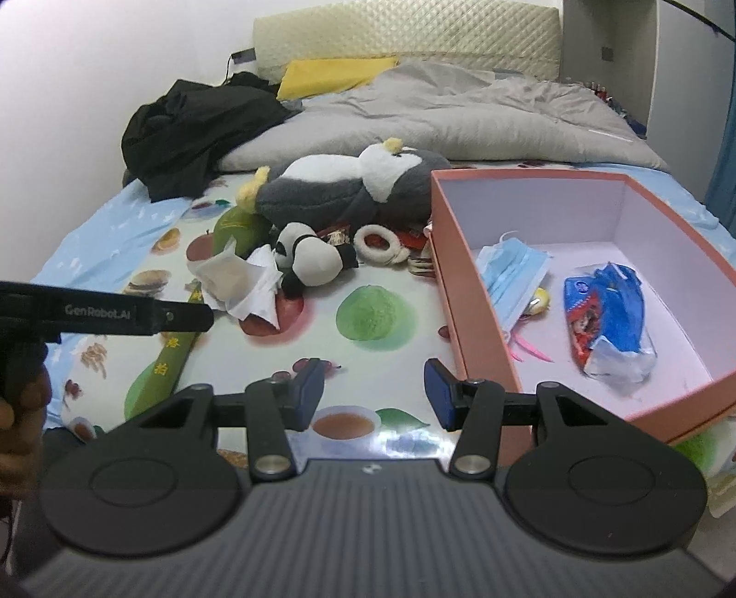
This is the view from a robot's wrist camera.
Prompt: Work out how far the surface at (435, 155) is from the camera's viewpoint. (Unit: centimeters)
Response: approximately 49.7 centimeters

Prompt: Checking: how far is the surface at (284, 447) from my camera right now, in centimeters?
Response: approximately 6.2 centimeters

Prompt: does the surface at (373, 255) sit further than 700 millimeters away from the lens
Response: no

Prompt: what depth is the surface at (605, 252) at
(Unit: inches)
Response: approximately 17.0 inches

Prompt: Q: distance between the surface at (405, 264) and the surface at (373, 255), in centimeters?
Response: approximately 4.5 centimeters

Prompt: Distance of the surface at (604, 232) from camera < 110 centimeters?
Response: yes

